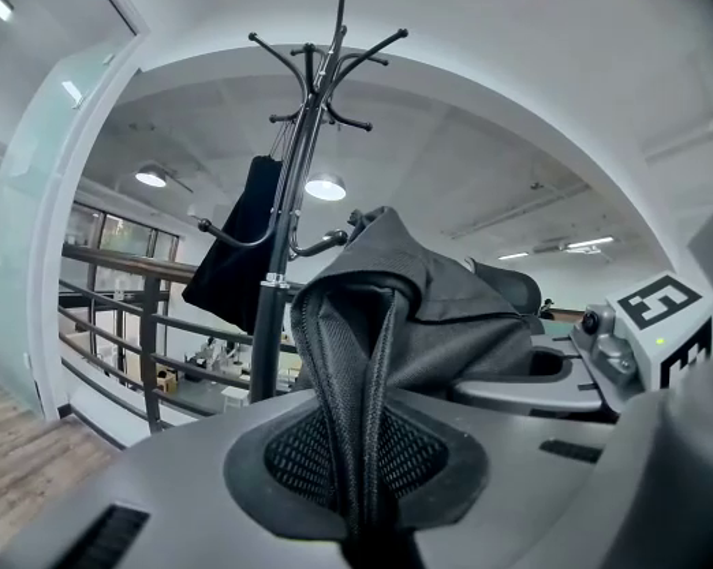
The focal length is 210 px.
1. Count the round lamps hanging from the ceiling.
There are two round ceiling lamps.
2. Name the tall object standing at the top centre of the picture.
A black coat rack
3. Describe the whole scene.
A wide-angle view shows an indoor space with a white arched opening, a dark railing and a lower area visible beyond it. Dark grey fabric is held up close in the middle, in front of a black stand with a dark item hanging from it. On the right is some grey equipment with a black-and-white square marker, and there is a wooden floor at the lower left.
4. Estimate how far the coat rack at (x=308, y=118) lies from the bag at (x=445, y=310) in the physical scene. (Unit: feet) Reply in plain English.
1.4 feet
